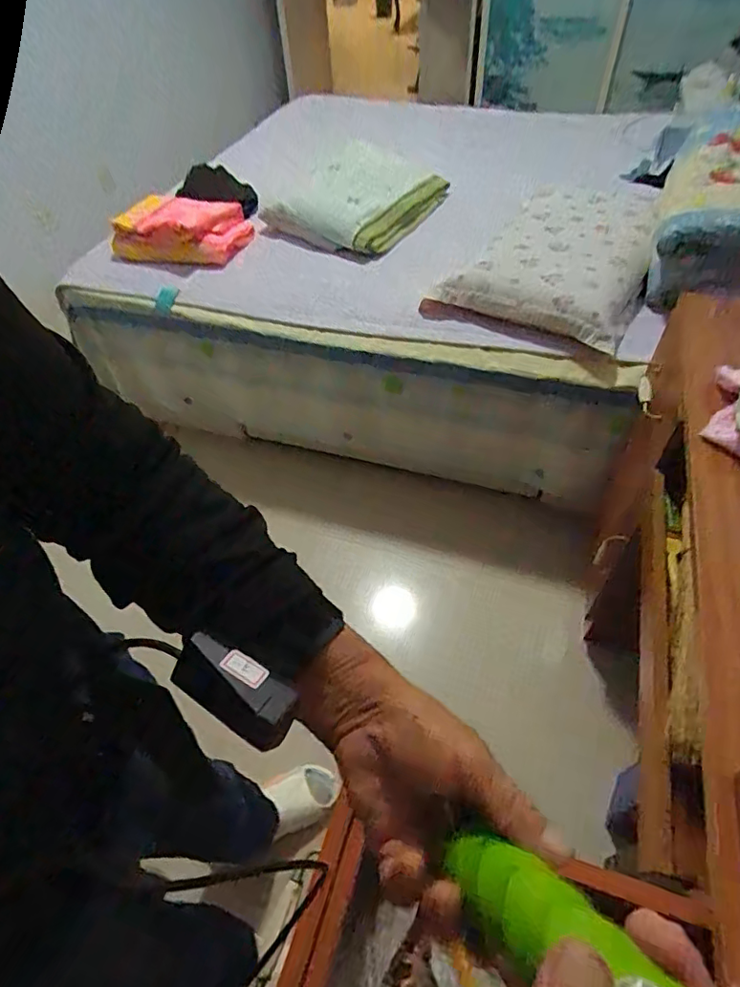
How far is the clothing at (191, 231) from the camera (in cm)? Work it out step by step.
Edge pixels: (111, 226), (254, 234)
Real size ≈ 40.1 cm
Size in pixels = √((254 − 111)² + (234 − 226)²) = 143 px
Focal length ≈ 530 px
Depth = focal length × real size / size in pixels = 530 × 40.1 / 143 = 148.6 cm
